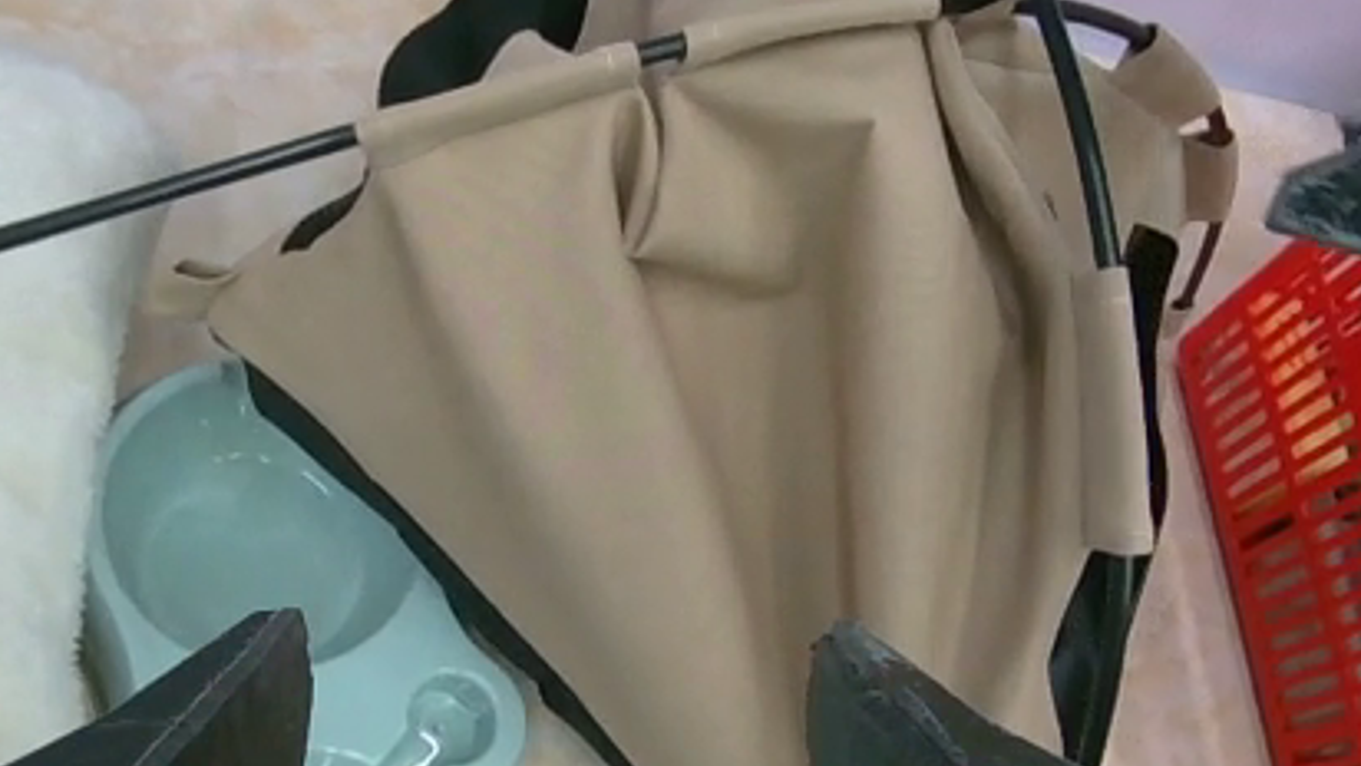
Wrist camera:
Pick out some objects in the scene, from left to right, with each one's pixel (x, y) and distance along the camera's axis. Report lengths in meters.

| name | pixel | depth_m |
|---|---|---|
| beige fabric | [186, 292] | 0.418 |
| beige fabric | [1161, 77] | 0.399 |
| beige fabric | [1210, 170] | 0.429 |

